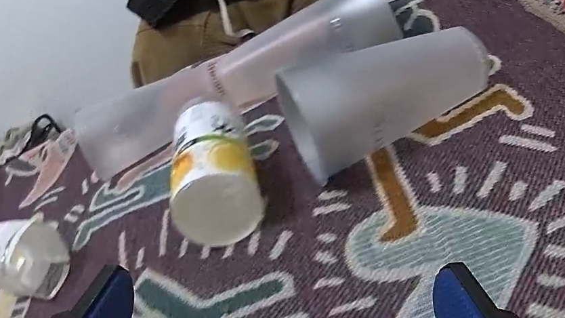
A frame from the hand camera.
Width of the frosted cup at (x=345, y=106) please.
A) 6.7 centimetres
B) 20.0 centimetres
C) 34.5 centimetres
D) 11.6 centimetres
A
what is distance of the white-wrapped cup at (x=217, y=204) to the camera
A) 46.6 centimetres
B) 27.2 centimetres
B
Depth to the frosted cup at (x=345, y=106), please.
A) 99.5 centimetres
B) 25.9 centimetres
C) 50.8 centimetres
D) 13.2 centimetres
B
